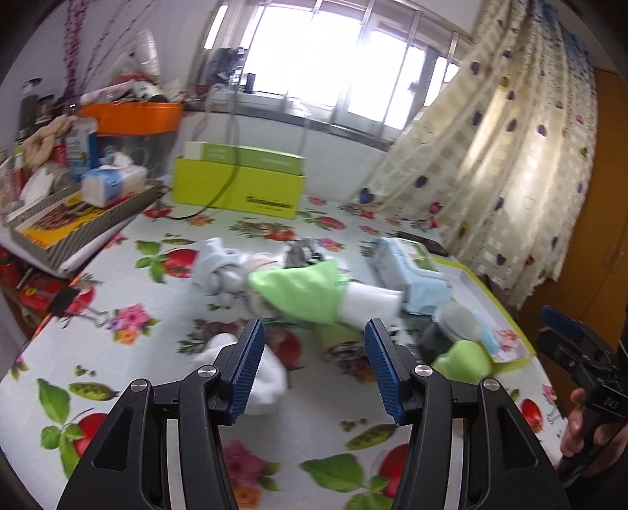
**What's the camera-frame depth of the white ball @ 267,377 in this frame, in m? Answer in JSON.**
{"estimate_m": 0.16}

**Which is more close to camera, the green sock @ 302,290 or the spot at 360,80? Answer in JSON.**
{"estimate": "green sock @ 302,290"}

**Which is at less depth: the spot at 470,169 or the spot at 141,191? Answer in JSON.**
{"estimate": "spot at 141,191"}

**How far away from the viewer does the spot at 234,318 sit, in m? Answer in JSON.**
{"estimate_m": 0.24}

